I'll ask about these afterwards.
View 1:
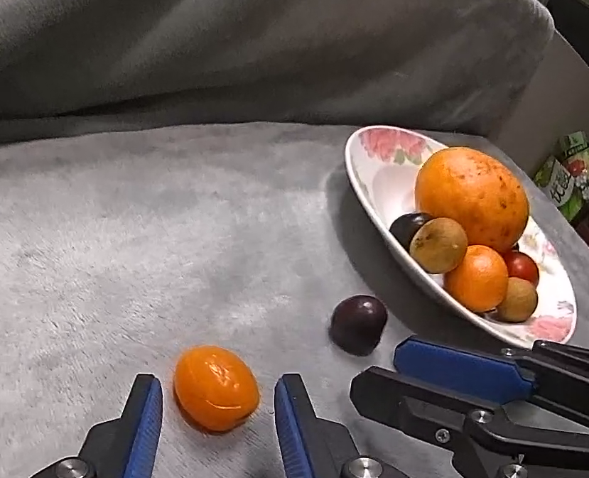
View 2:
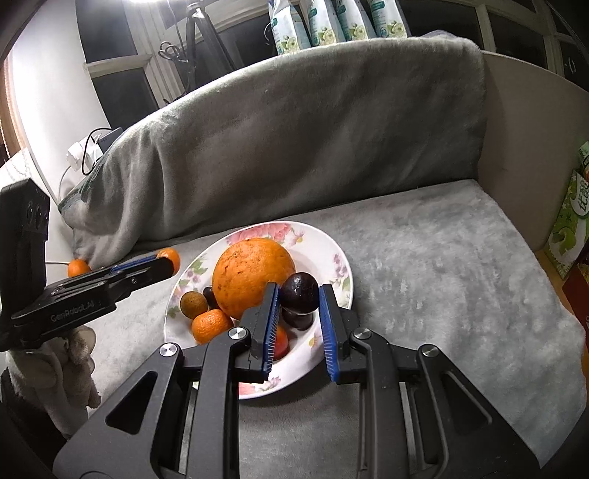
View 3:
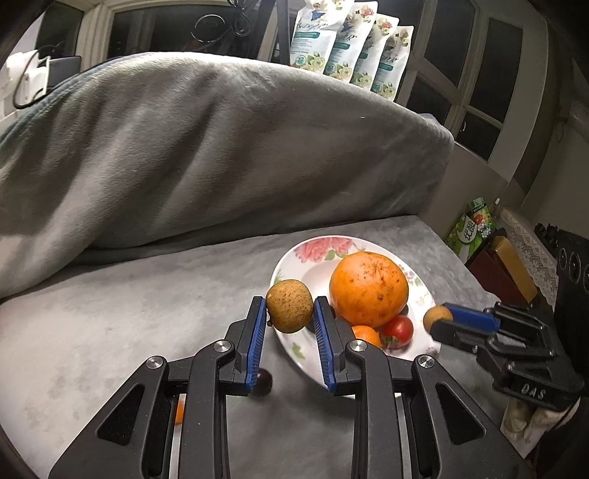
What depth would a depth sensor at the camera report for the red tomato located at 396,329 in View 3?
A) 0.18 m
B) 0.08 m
A
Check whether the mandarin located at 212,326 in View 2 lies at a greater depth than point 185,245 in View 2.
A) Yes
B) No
B
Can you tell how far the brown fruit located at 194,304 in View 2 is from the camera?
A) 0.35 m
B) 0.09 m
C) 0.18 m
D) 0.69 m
C
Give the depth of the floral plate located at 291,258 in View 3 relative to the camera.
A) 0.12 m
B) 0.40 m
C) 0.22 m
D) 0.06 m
C
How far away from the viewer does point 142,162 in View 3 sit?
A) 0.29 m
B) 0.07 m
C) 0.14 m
C
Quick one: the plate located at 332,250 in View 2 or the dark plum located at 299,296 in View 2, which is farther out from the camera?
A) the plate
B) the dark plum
A
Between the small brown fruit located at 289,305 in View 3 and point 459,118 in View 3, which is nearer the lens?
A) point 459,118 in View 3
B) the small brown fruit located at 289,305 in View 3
B
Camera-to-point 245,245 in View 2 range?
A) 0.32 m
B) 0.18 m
B
